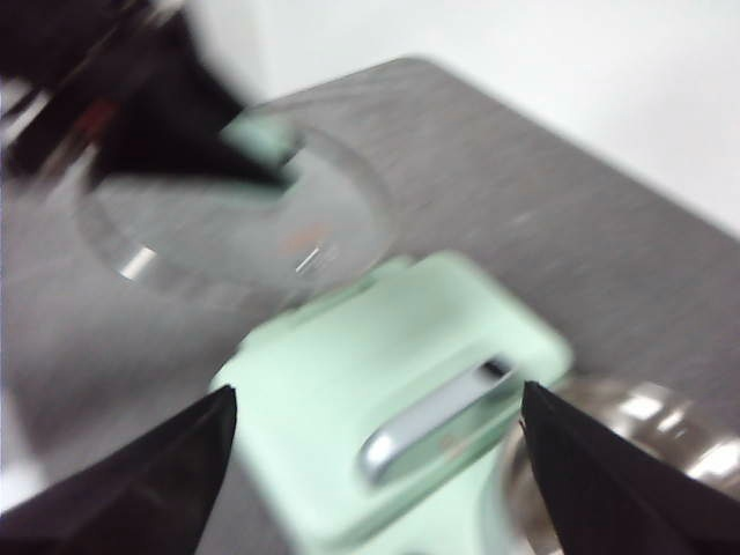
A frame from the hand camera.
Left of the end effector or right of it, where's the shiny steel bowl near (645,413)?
right
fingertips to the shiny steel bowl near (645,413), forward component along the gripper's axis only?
7.0 inches
